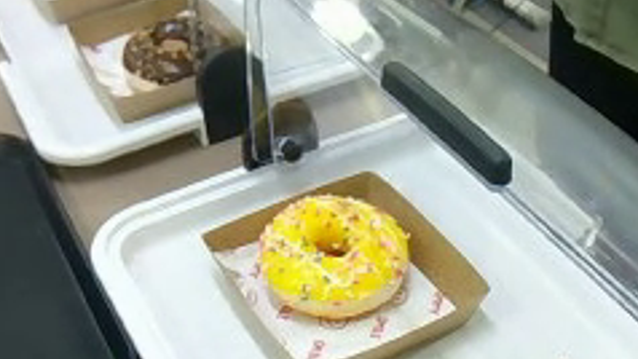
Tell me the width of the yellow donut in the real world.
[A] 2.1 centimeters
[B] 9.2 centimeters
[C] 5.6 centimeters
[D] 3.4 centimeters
[B]
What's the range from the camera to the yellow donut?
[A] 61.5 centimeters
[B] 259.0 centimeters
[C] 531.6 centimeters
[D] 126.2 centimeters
[A]
